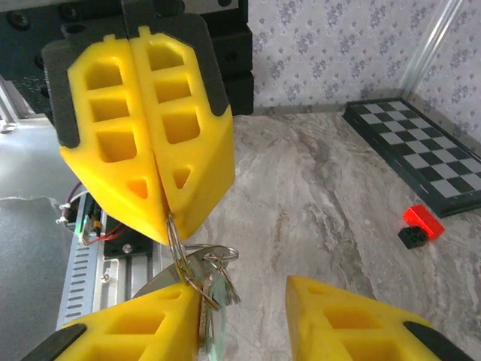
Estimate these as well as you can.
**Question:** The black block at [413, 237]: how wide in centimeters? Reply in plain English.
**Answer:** It's about 4.0 cm across.

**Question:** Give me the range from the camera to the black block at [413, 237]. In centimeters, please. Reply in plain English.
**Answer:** About 49.0 cm from the camera.

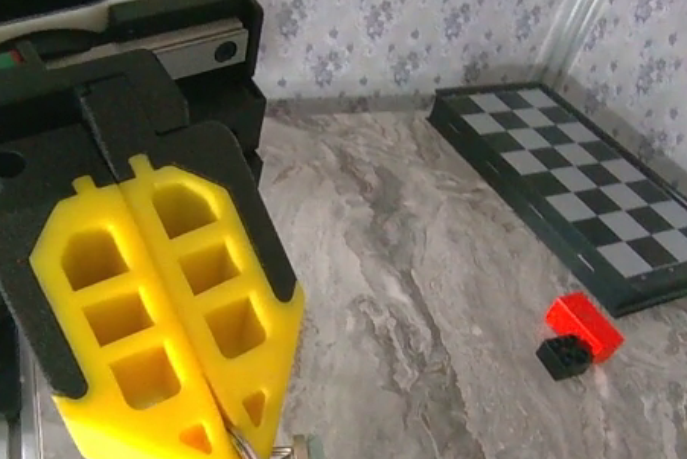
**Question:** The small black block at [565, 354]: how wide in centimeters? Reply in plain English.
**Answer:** It's about 4.1 cm across.

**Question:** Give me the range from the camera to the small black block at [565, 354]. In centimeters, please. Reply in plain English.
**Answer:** About 50.0 cm from the camera.

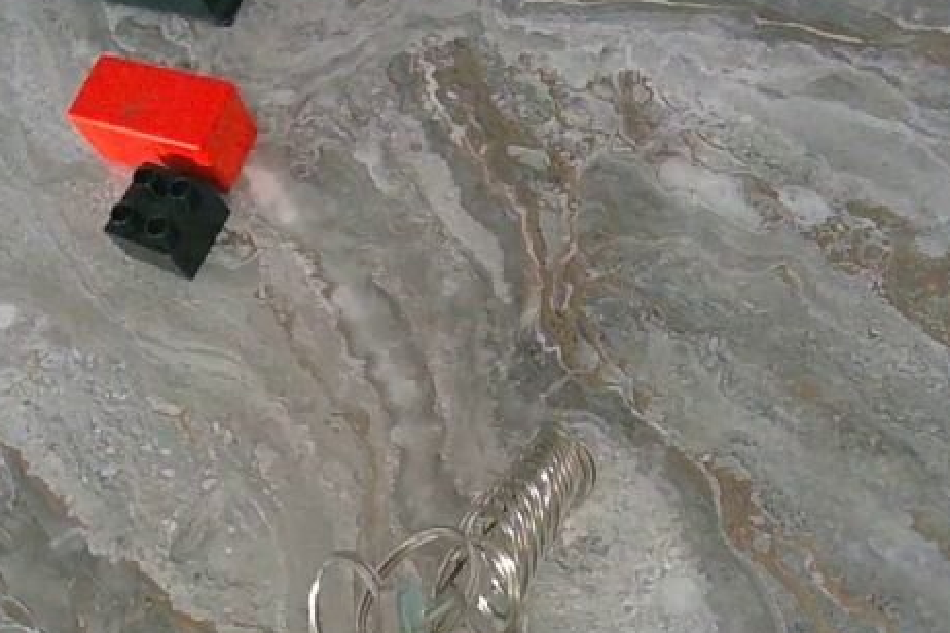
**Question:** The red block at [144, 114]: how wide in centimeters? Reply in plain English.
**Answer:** It's about 3.3 cm across.

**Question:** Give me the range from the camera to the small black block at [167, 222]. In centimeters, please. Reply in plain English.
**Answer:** About 28.3 cm from the camera.

